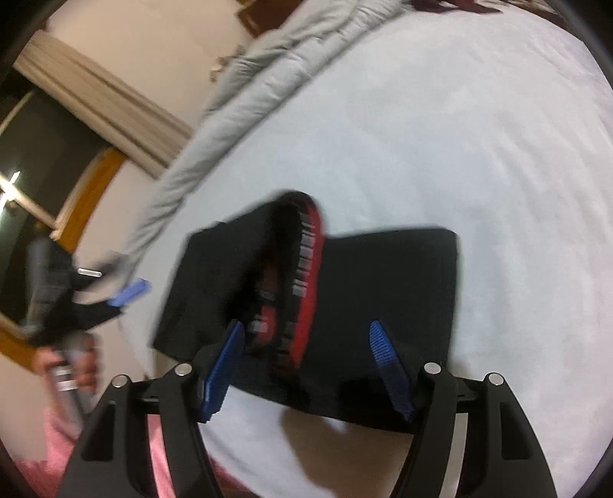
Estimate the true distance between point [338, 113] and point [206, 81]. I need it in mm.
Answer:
1503 mm
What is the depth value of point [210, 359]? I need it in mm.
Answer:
80 mm
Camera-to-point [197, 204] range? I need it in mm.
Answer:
555 mm
